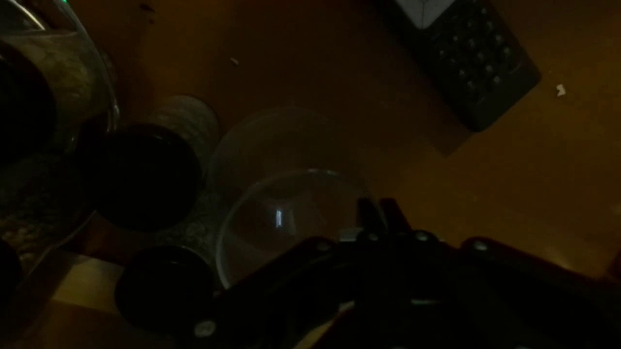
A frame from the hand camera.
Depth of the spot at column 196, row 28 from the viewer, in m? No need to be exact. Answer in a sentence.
The spot at column 196, row 28 sits about 0.21m away.
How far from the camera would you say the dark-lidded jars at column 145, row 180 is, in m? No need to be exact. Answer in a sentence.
The camera is 0.15m from the dark-lidded jars at column 145, row 180.
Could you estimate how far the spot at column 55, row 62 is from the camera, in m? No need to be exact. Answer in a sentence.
I'd estimate 0.13m.
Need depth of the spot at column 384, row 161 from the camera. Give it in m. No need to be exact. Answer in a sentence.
The spot at column 384, row 161 sits about 0.25m away.
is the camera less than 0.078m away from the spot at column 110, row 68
No
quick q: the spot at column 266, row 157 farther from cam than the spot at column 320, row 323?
Yes
